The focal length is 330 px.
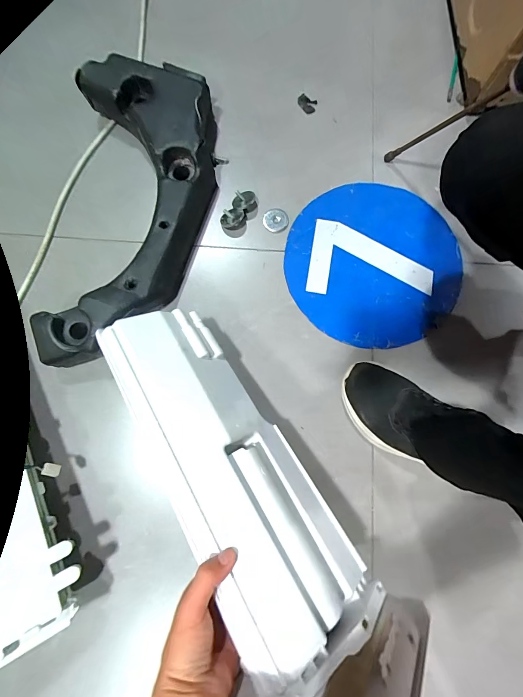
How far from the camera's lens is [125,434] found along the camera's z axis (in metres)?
0.488

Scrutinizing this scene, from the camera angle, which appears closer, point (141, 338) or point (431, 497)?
point (141, 338)

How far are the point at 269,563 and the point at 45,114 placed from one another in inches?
27.66

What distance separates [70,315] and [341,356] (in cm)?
41.3

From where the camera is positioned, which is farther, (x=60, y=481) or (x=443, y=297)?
(x=443, y=297)

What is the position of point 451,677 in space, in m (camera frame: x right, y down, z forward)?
(0.253, 0.439, 0.436)

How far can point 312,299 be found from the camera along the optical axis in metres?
0.533

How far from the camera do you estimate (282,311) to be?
0.529 meters

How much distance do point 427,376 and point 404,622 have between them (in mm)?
313

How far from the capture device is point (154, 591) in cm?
45.2

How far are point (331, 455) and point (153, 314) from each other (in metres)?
0.324

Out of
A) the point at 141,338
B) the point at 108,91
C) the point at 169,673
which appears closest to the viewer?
the point at 169,673

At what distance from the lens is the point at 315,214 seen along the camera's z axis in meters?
0.556

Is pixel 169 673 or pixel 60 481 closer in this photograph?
pixel 169 673

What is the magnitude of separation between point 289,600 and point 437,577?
11.32 inches

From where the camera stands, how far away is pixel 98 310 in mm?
460

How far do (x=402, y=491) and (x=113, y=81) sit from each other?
790 millimetres

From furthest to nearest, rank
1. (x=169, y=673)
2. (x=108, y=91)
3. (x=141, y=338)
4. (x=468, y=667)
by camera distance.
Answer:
(x=108, y=91)
(x=468, y=667)
(x=141, y=338)
(x=169, y=673)

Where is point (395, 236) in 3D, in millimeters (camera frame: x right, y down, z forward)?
(226, -189, 552)

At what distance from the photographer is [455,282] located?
0.534 m

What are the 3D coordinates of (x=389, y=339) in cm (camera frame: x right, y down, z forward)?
(20.1, -1.5, 51.5)

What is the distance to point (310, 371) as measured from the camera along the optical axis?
516mm

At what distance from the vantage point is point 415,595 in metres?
0.452
